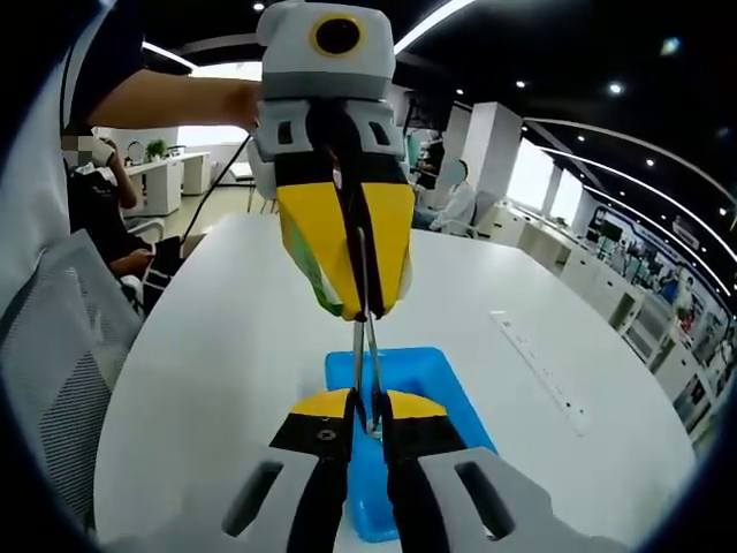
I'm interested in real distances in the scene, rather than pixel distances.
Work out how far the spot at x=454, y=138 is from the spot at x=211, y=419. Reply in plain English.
Straight-line distance, the spot at x=454, y=138 to the spot at x=211, y=419: 4.97 metres.

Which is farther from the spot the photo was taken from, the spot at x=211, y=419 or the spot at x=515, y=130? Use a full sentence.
Comparing how far the spot at x=211, y=419 and the spot at x=515, y=130 are from the camera, the farther is the spot at x=515, y=130.

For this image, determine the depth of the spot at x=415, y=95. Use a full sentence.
The spot at x=415, y=95 has a depth from the camera of 1.47 metres.

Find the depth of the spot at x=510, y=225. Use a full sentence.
From where the picture was taken, the spot at x=510, y=225 is about 2.84 metres away.

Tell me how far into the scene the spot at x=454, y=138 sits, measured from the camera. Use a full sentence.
In this image, the depth of the spot at x=454, y=138 is roughly 3.86 metres.

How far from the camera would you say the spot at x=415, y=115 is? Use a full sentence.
The range from the camera to the spot at x=415, y=115 is 1.56 metres.

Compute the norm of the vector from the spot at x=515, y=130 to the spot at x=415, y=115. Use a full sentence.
The direct distance between the spot at x=515, y=130 and the spot at x=415, y=115 works out to 3.01 metres.

